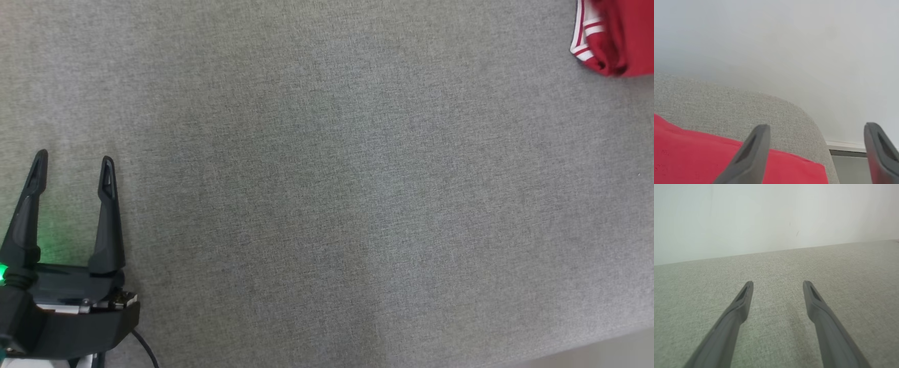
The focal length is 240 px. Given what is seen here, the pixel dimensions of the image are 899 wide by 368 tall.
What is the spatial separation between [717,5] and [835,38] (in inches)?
7.50

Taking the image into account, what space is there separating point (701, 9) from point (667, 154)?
207mm

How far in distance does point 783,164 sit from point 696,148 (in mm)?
87

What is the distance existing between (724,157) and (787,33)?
0.23 m

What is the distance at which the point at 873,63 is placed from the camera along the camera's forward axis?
1.514ft

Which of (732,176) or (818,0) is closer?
(732,176)

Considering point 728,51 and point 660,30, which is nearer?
point 660,30

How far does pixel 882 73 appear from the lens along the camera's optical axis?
0.49m

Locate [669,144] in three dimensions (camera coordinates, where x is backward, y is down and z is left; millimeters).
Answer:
(-226, 46, 92)

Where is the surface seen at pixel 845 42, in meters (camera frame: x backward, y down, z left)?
(-0.416, -0.088, -0.123)

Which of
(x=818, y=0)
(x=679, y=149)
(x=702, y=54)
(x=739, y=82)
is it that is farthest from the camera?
(x=739, y=82)

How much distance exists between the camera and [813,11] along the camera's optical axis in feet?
1.19

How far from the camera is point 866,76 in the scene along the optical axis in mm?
488

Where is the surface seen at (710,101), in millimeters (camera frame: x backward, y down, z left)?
(-287, 11, 73)

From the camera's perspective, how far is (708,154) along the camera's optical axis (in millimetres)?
231

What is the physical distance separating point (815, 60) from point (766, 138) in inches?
13.86

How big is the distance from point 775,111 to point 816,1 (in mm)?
173

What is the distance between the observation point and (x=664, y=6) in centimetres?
33.9

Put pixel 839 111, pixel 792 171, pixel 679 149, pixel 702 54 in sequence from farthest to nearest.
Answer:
pixel 839 111
pixel 702 54
pixel 792 171
pixel 679 149

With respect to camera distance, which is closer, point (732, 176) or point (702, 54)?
point (732, 176)

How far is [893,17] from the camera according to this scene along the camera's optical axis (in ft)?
1.26

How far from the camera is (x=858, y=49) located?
1.410ft

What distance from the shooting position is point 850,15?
37.6 cm
